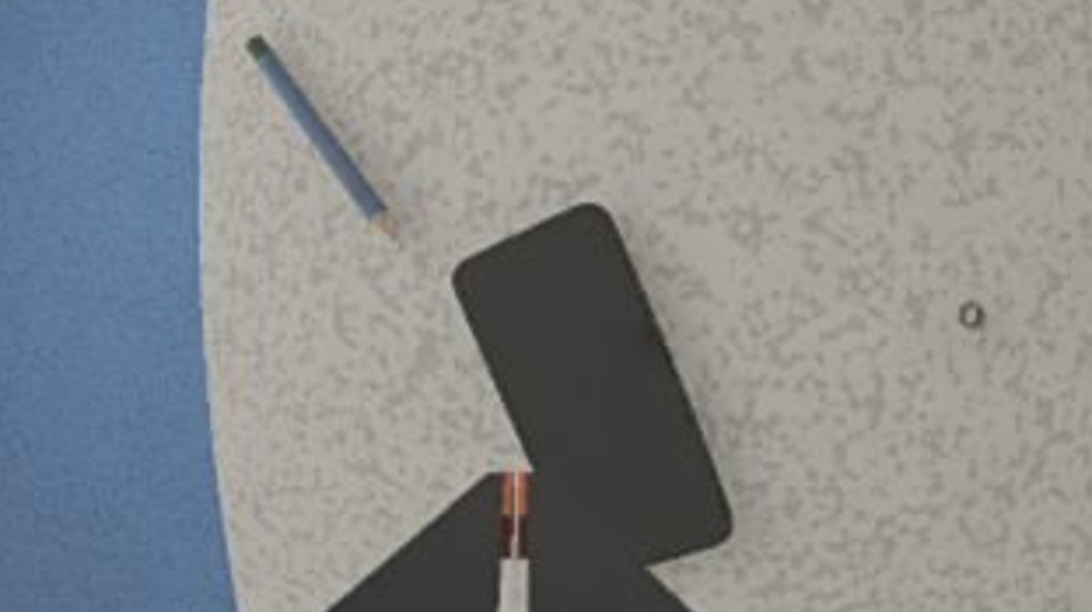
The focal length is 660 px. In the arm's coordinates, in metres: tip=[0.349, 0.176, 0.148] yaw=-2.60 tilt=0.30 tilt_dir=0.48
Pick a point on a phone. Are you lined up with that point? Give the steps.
Phone: pixel (593, 382)
Going straight down, the gripper lands at: (608, 385)
Offset right in the image ≈ -0.006 m
Offset up in the image ≈ 0.001 m
Image right, in the arm's axes = (cos(yaw), sin(yaw)) = (cos(-2.60), sin(-2.60)) = (-0.857, -0.516)
Image up, in the arm's axes = (-sin(yaw), cos(yaw)) = (0.516, -0.857)
Move = offset right × image right + offset up × image up = -0.006 × (-0.857, -0.516) + 0.001 × (0.516, -0.857) = (0.006, 0.002) m
Goal = tip + move = (0.349, 0.176) + (0.006, 0.002) = (0.355, 0.178) m
Distance to move = √(0.006² + 0.002²) = 0.006 m
Lined up (within 0.02 m)? 0.006 < 0.02, so yes
